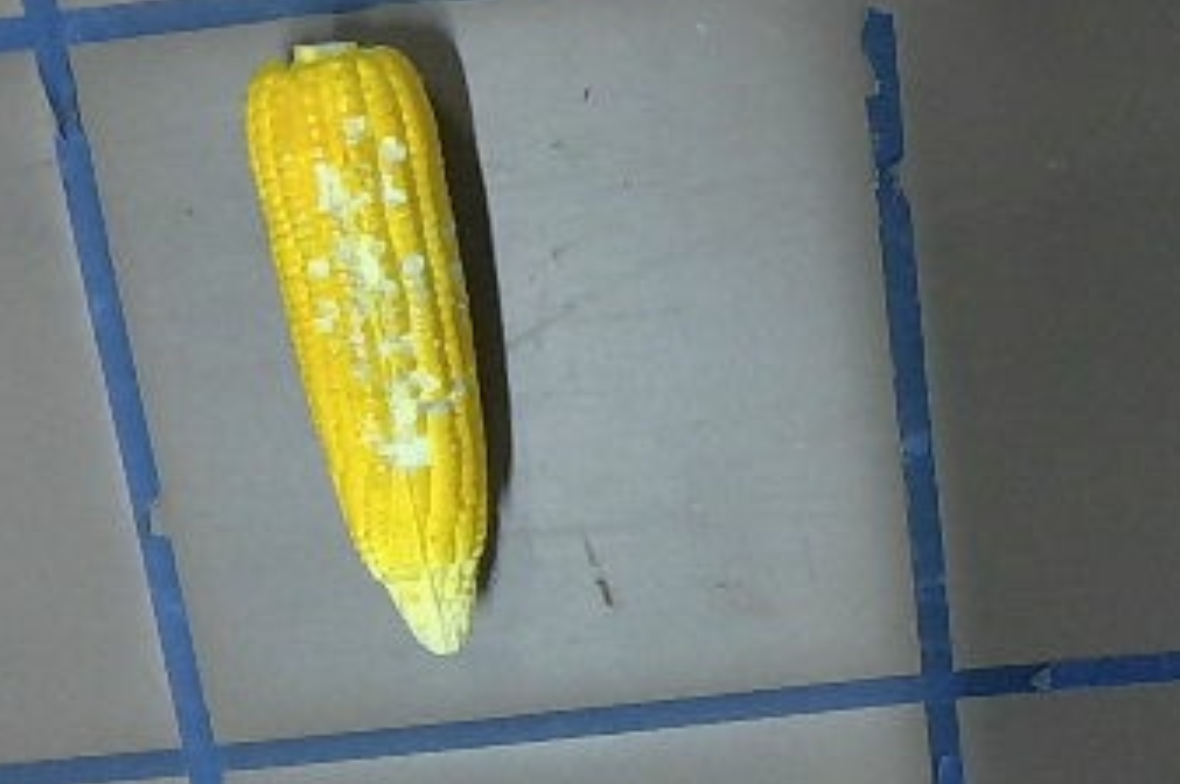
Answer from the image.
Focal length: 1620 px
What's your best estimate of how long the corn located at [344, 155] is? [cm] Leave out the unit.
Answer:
18.3
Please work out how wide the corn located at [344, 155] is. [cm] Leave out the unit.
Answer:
4.6
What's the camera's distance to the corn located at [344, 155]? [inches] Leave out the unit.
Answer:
16.9
